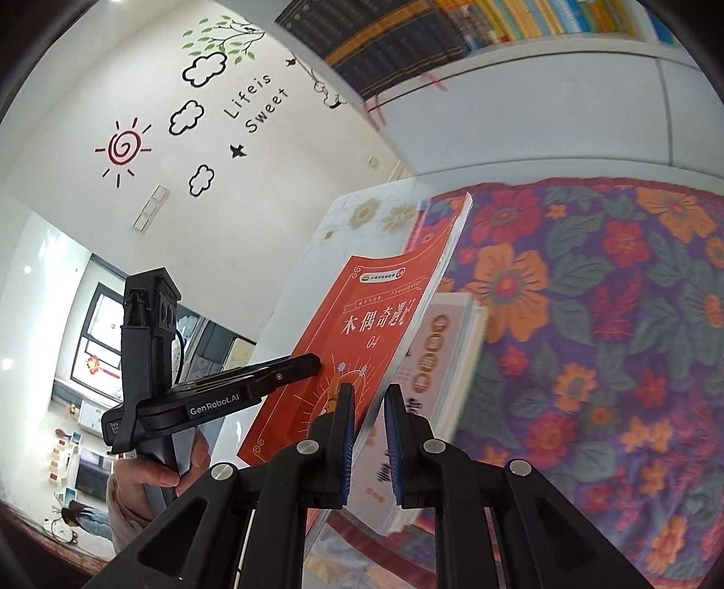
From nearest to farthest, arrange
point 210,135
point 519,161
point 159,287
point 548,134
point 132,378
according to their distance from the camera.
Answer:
point 132,378 < point 159,287 < point 548,134 < point 519,161 < point 210,135

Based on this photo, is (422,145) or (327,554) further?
(422,145)

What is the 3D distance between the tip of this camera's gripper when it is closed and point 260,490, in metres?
0.072

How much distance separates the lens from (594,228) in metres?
0.219

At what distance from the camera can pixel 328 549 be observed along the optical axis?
261 mm

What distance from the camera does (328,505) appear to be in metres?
0.067

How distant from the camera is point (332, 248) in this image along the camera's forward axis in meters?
0.587

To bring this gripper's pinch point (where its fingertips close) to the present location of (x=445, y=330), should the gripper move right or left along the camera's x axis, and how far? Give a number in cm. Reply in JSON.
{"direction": "right", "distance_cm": 6.9}

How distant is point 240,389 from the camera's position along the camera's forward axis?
0.153m

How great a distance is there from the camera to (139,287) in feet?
0.449

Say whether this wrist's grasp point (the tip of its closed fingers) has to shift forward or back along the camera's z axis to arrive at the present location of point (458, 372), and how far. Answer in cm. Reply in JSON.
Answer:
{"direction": "forward", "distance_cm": 8.9}

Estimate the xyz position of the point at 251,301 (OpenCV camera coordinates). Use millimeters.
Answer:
(-632, -108, 1463)

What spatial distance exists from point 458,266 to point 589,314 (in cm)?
16.9

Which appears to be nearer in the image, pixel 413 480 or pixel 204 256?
pixel 413 480

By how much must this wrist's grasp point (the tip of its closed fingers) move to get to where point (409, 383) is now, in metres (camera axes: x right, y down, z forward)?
(0.037, 0.018, 0.105)

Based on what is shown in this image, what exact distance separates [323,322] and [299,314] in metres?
0.339

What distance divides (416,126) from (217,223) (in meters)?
1.239

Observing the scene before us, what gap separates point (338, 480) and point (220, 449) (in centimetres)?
64.6

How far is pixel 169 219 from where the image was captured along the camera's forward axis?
42.54 inches

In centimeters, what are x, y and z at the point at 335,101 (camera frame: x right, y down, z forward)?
(-21.5, -157.3, 154.3)

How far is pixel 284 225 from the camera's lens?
4.937ft

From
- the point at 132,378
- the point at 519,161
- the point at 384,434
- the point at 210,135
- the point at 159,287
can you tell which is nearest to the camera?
the point at 132,378

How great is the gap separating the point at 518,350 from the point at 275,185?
1.582 metres

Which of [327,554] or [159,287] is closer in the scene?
[159,287]

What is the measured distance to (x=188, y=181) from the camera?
109.6 cm

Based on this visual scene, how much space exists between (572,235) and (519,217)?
0.249ft

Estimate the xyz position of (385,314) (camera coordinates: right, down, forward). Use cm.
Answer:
(1.2, -0.4, 17.0)
